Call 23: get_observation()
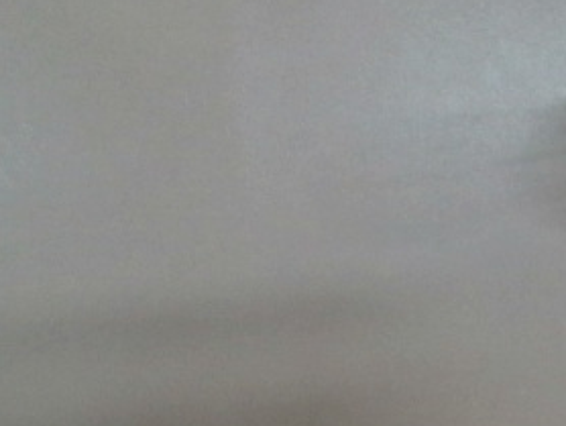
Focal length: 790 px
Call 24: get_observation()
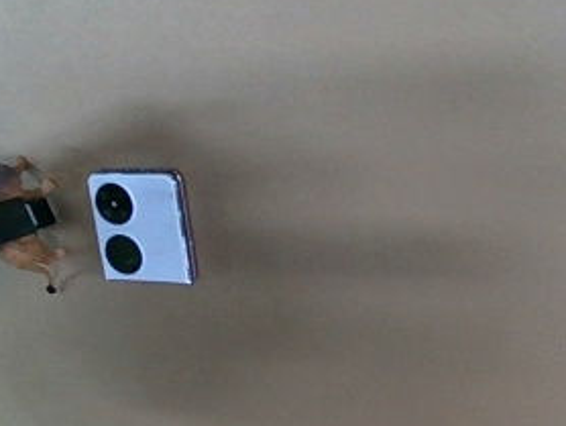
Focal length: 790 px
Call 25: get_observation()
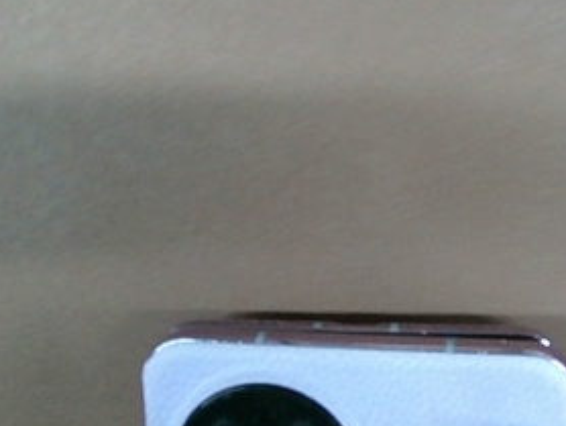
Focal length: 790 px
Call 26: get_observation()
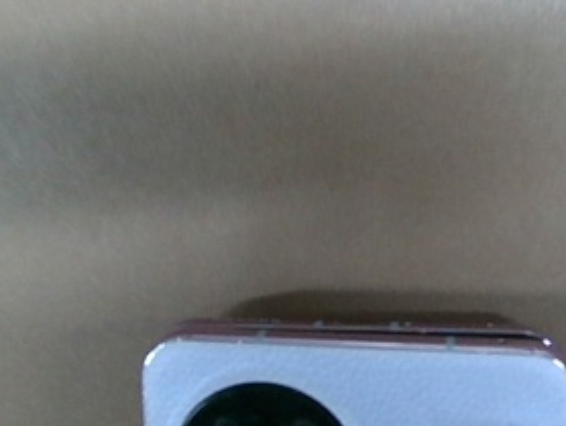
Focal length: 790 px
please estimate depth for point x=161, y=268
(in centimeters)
15.4 centimeters
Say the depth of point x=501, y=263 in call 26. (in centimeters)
14.1 centimeters
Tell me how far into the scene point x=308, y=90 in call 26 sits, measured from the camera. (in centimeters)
14.3 centimeters
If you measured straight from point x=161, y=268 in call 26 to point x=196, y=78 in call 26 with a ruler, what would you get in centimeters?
3.6 centimeters
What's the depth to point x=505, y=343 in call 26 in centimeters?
12.1 centimeters
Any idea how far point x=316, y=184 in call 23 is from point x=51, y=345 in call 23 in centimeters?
24.9 centimeters
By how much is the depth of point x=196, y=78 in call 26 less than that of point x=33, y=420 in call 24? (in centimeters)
58.4 centimeters
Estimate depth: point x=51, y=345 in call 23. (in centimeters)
66.0 centimeters
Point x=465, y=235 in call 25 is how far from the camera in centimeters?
13.7 centimeters
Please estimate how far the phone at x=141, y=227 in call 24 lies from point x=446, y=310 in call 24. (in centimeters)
23.3 centimeters
